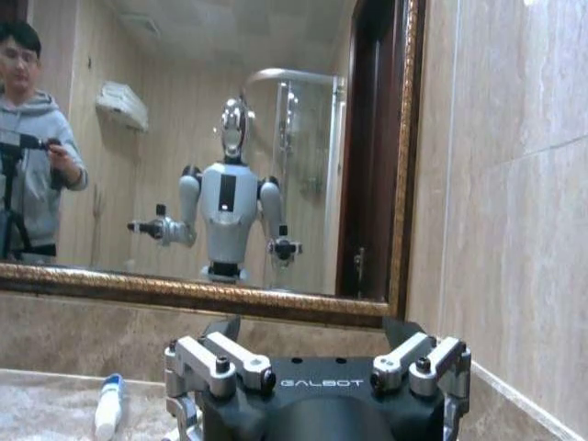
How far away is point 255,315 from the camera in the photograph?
682mm

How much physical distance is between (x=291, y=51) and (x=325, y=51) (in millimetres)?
307

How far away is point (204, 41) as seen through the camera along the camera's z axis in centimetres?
267.5

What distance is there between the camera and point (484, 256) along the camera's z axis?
0.57 meters

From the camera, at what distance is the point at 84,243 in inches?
87.13

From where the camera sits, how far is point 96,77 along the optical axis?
2.21 meters

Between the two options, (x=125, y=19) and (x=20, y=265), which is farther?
(x=125, y=19)

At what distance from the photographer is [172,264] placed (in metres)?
2.94

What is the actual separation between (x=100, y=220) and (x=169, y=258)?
2.175 feet

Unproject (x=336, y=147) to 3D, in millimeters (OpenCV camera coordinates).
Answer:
(289, -424, 2136)

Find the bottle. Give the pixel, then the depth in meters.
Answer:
[109,406], 0.509 meters

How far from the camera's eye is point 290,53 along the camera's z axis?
8.885 ft

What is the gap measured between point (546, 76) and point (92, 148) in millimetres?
2619

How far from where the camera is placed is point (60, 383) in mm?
624

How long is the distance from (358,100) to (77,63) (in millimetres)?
1885

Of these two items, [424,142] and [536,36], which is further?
[424,142]

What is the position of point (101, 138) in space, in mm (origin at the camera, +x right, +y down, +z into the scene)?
(-1527, -519, 2325)
